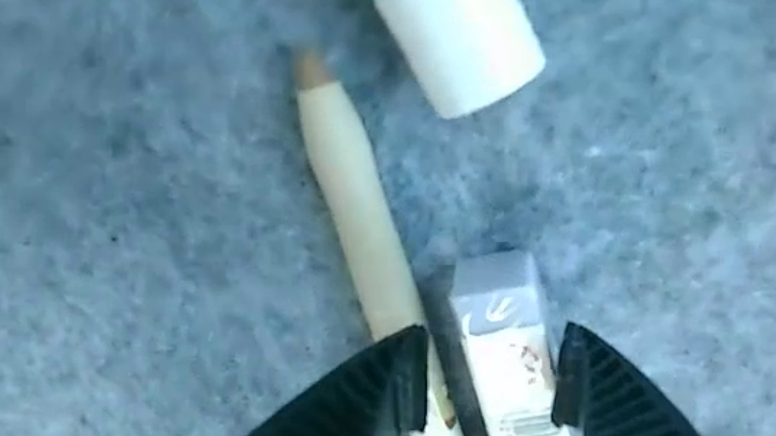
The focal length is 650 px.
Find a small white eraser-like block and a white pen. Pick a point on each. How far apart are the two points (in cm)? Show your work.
Small white eraser-like block: at (497, 304), depth ≈ 11.5 cm
White pen: at (339, 152), depth ≈ 11.5 cm
Gap across the image ≈ 3.9 cm
Depth gap = 11.5 − 11.5 = 0.0 cm
Distance = √(gap across the image² + depth gap²) = √(3.9² + 0.0²) = 3.9 cm
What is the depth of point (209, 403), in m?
0.145
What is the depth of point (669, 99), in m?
0.116
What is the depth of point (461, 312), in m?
0.115
